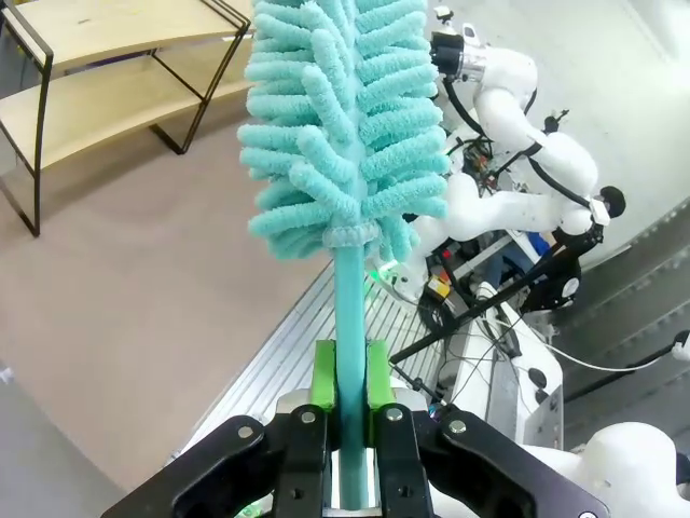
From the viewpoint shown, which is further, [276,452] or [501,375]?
[501,375]

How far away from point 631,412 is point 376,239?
320.5 cm

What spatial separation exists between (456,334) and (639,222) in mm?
3319

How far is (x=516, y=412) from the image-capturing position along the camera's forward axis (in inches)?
44.95

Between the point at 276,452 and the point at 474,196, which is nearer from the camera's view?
the point at 276,452

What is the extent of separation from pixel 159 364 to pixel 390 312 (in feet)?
2.52

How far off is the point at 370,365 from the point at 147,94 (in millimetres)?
749

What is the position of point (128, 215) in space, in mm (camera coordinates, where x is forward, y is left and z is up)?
(678, 421, 97)

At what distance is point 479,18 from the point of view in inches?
112.90

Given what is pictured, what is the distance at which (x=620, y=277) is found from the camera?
322.6 centimetres

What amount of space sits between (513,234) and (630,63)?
87.10 inches

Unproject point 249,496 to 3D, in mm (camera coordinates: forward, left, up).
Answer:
(94, 27, -65)

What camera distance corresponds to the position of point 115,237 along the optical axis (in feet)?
2.09

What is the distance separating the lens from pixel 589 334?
321.6 cm

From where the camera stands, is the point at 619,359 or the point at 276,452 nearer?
the point at 276,452

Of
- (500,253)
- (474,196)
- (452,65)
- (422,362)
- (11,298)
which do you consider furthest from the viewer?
(500,253)

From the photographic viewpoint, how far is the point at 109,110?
57.1 centimetres

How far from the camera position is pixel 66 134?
0.49m

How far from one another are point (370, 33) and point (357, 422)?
0.13 m

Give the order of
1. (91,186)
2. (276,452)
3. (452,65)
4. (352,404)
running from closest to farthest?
(276,452) < (352,404) < (91,186) < (452,65)

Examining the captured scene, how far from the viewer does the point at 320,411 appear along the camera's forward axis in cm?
10.5

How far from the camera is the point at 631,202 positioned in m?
3.12

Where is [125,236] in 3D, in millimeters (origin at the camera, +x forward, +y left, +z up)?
(652, 410, 53)
